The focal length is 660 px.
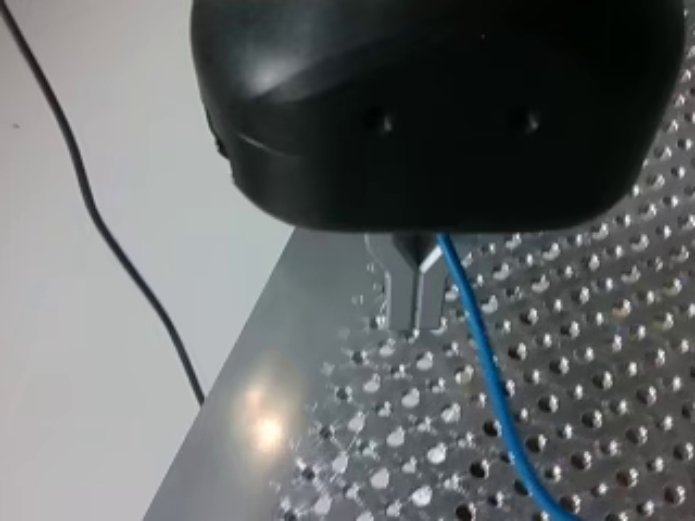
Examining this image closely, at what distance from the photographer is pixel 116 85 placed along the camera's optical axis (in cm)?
44.7

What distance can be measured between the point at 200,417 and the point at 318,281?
0.089m

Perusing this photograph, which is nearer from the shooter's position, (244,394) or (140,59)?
(244,394)

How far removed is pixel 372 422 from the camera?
306 millimetres

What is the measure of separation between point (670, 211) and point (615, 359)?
0.296 feet

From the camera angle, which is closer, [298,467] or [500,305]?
[298,467]

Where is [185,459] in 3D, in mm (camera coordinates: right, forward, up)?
(-75, 307, -93)

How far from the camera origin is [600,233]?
34.0cm

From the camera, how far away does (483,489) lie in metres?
0.287

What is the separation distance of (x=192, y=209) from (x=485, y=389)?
0.197 metres

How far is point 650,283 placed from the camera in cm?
32.5

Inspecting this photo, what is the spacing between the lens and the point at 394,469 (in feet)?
0.968

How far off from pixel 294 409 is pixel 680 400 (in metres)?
0.179

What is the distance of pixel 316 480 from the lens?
0.297m

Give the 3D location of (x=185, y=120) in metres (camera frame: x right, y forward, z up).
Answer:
(-0.102, 0.423, 0.088)

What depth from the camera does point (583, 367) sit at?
1.011ft

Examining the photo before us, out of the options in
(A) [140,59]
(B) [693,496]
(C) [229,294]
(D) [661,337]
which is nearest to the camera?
(B) [693,496]
